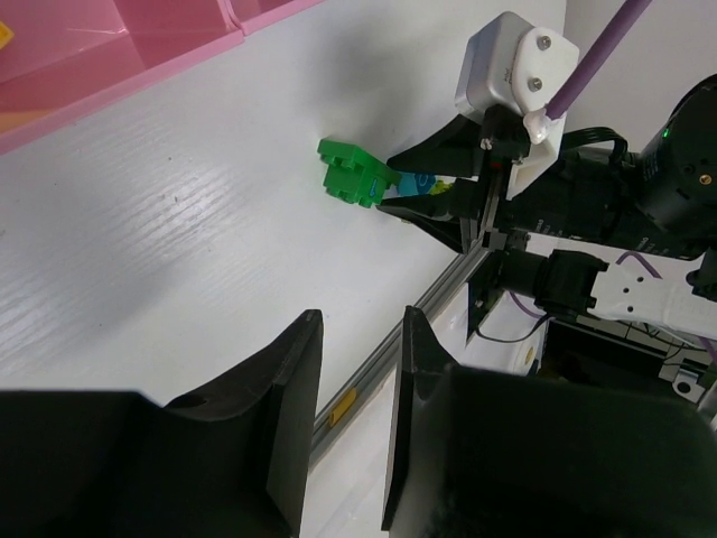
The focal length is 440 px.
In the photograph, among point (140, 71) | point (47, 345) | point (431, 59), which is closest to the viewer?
point (140, 71)

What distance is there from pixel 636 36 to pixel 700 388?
2.266 ft

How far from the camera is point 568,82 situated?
0.17 m

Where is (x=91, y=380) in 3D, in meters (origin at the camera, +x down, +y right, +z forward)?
(0.054, -0.136, 0.221)

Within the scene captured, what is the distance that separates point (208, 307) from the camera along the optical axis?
0.876 feet

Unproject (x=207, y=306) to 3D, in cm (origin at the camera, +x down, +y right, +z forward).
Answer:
(2.0, -9.1, 26.6)

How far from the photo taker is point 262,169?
0.885ft

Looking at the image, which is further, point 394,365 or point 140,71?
point 394,365

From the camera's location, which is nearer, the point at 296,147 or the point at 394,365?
the point at 296,147

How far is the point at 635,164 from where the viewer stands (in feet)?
0.73

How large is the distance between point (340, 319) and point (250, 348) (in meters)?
0.10

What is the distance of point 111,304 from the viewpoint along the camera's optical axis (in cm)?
21.9

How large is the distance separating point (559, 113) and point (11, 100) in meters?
0.20

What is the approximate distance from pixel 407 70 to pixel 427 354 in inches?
12.39

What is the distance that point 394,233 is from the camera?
1.346 ft

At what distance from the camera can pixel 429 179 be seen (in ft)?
1.28

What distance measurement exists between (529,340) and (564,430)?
96.9 centimetres

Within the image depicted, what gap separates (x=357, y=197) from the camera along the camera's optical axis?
30.4cm

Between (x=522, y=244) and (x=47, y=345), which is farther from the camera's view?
(x=522, y=244)

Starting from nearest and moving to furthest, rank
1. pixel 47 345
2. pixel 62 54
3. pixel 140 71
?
pixel 140 71
pixel 62 54
pixel 47 345

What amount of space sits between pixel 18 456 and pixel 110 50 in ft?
0.60

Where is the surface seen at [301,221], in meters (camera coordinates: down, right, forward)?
(-0.036, -0.040, 0.310)

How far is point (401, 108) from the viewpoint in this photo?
36.5 cm
